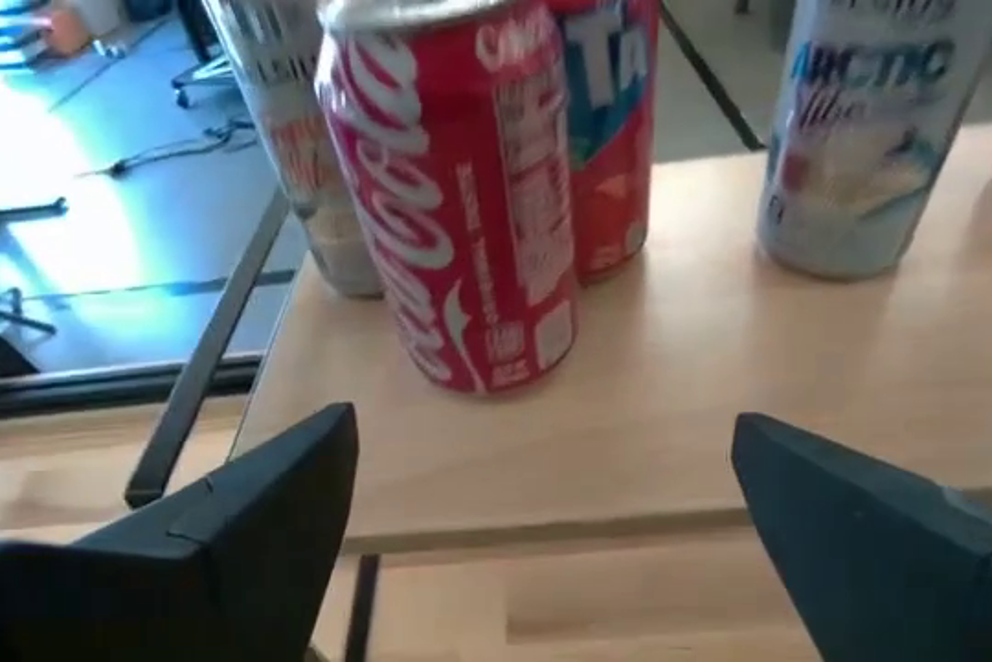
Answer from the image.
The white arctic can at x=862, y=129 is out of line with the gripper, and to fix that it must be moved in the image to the left.
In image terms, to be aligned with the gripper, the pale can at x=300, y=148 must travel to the right.
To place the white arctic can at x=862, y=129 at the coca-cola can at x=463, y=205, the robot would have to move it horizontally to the left in the image.
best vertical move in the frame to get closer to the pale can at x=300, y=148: up
